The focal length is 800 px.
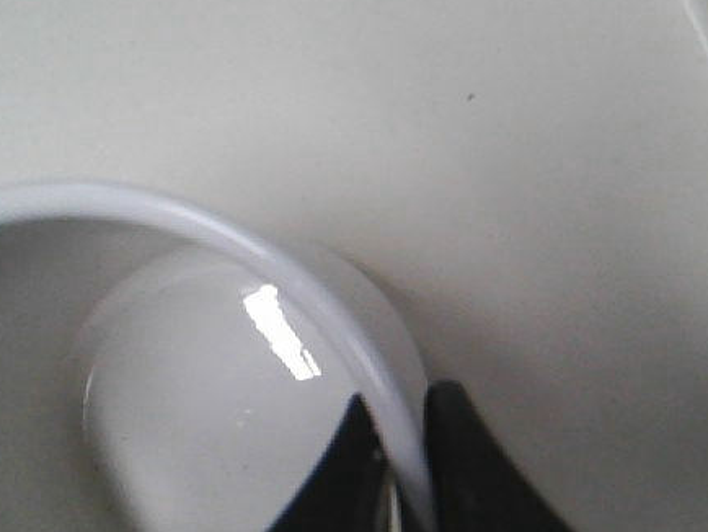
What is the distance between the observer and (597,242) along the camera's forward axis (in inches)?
8.13

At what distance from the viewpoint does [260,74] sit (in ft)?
0.662

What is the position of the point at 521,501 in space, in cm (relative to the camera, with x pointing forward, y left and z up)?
(8.3, -1.7, -2.4)

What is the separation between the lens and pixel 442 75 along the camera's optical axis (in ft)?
0.670

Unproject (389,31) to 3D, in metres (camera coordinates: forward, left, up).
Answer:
(0.204, -0.009, 0.060)

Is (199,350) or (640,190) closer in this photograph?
(199,350)

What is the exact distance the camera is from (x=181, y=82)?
20.1 centimetres

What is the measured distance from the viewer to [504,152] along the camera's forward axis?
8.07 inches

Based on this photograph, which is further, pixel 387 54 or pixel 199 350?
pixel 387 54

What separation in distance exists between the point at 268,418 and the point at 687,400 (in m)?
0.111

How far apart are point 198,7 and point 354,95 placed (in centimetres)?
4.4

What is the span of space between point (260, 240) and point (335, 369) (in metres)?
0.076

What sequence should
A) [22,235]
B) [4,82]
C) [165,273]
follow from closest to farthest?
[22,235]
[165,273]
[4,82]

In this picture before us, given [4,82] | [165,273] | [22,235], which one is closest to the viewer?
[22,235]

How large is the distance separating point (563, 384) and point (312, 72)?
103 mm

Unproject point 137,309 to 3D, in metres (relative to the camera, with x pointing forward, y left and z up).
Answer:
(0.174, 0.045, -0.009)

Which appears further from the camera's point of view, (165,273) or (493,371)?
(493,371)

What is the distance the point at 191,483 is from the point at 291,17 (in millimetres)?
114

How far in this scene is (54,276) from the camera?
14.4cm

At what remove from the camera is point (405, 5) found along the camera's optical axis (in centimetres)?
20.4

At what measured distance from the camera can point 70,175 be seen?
20.0 cm

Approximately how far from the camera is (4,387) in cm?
15.2
